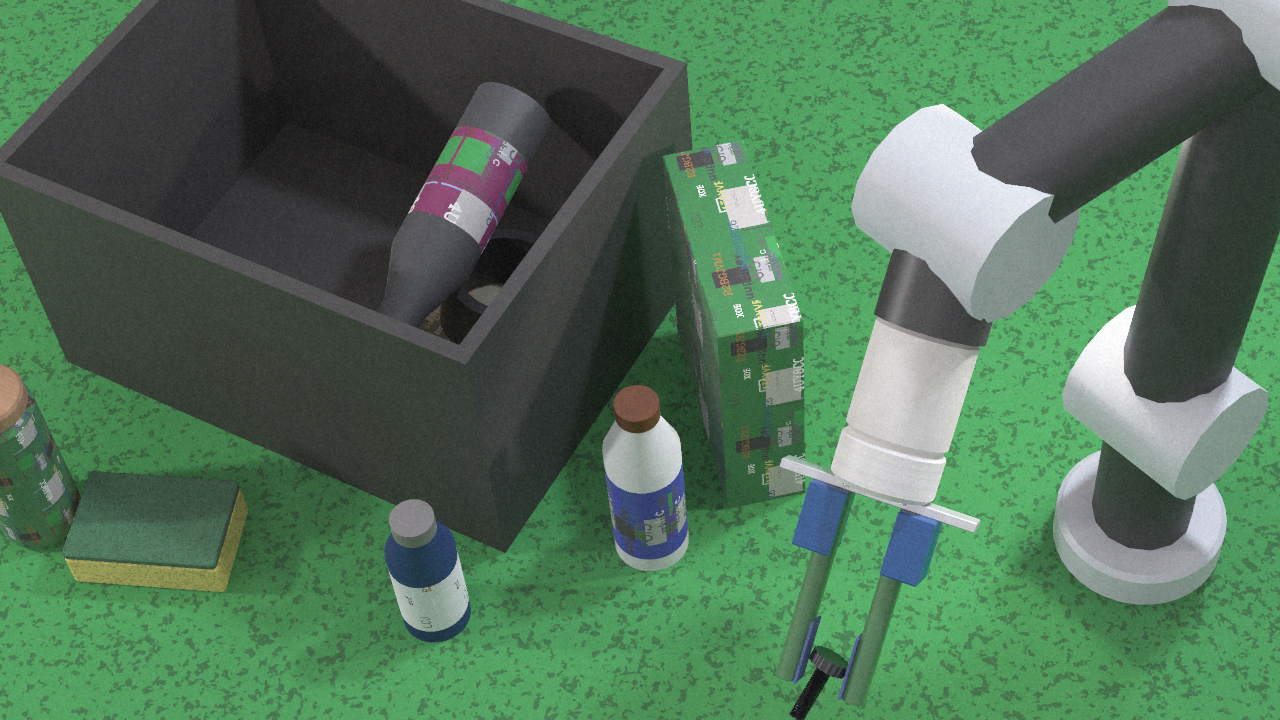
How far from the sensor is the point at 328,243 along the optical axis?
5.670ft

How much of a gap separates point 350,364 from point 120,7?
639 mm

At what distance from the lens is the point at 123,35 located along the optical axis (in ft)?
5.170

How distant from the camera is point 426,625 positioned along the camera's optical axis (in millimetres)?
1477

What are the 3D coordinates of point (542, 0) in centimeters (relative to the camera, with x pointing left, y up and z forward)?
(8.6, 31.7, 189.3)

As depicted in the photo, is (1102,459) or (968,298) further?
(1102,459)

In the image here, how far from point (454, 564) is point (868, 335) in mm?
388

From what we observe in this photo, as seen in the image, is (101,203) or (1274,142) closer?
(1274,142)

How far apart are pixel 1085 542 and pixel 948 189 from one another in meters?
0.375

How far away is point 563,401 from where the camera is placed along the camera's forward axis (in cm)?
153.4

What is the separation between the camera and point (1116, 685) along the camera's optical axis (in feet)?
4.721

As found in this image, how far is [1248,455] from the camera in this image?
1546 millimetres

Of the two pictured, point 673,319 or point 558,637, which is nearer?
point 558,637

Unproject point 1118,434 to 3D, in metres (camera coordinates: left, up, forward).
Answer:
(-0.304, -0.047, 1.366)

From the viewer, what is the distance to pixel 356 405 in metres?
1.482

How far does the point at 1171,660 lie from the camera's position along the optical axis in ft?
4.750

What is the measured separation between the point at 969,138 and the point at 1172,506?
347 mm

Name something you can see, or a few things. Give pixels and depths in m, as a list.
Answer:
- bolt (824, 669): 1.271 m
- sponge (156, 531): 1.524 m
